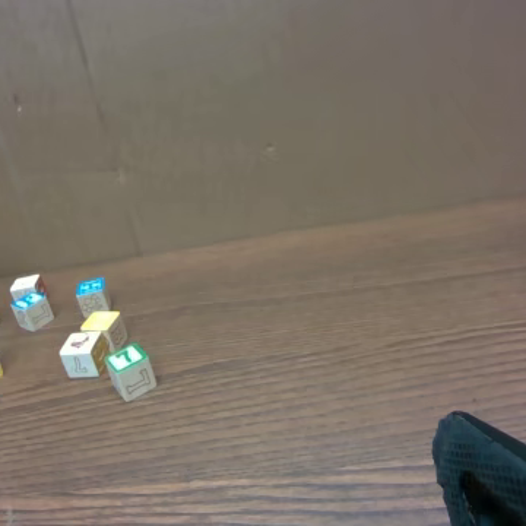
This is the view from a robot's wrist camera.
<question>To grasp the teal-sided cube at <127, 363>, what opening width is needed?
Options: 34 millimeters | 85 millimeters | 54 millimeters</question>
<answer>34 millimeters</answer>
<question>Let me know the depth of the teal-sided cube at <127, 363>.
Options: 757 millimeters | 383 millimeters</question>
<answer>383 millimeters</answer>
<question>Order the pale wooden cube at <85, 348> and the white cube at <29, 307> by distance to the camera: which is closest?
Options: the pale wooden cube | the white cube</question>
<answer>the pale wooden cube</answer>
